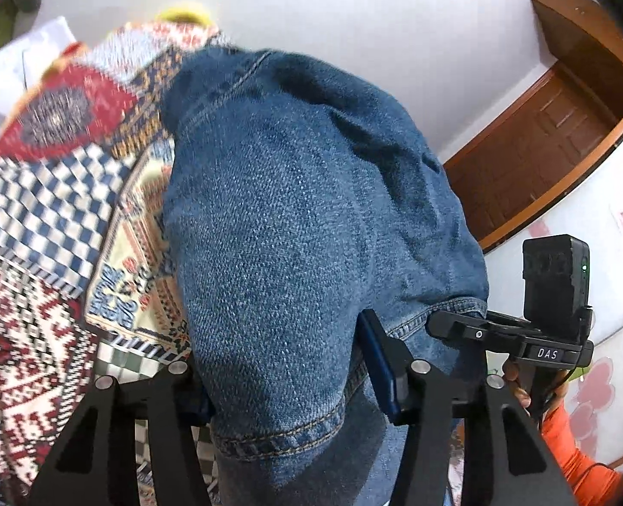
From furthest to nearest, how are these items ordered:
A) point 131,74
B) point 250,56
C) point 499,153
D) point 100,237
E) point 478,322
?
point 499,153 > point 131,74 > point 100,237 > point 478,322 > point 250,56

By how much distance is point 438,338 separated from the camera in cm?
14.1

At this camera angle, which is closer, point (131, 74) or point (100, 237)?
point (100, 237)

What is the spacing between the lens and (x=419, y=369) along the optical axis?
0.245 feet

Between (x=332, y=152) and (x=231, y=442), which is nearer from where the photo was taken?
(x=231, y=442)

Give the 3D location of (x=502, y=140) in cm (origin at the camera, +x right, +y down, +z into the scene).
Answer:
(146.5, -83.7, 147.4)

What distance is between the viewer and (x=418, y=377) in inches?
2.81

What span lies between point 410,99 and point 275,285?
1.86 m

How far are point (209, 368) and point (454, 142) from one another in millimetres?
2454

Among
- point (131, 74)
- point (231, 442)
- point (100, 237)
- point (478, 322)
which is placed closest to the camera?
point (231, 442)

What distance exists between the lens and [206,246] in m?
0.09

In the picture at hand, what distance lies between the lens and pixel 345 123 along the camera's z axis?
11.2cm

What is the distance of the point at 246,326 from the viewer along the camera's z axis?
0.08 meters

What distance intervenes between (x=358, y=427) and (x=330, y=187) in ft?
0.35

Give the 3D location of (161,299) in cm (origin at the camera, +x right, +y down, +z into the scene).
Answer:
(-13.0, 4.1, 20.0)

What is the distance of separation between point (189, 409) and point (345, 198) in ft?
0.32

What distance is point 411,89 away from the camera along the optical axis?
1.40m

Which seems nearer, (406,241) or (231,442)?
(231,442)

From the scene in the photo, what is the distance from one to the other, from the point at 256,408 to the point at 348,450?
54 millimetres

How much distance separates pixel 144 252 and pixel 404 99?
180.3 centimetres

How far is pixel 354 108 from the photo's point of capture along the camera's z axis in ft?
0.36

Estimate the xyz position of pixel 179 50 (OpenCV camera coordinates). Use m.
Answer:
(-0.246, -0.388, 0.344)

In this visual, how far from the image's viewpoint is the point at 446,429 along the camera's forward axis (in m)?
0.05
